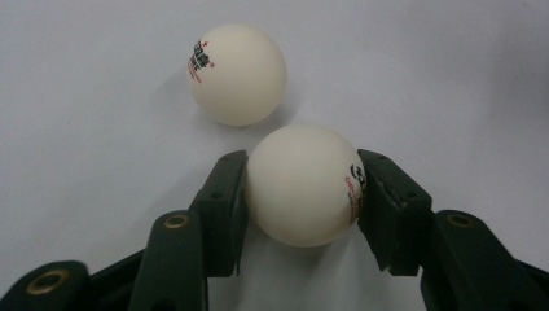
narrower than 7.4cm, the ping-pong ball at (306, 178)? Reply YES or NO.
YES
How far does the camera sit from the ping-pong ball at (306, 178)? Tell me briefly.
6.7cm or so.
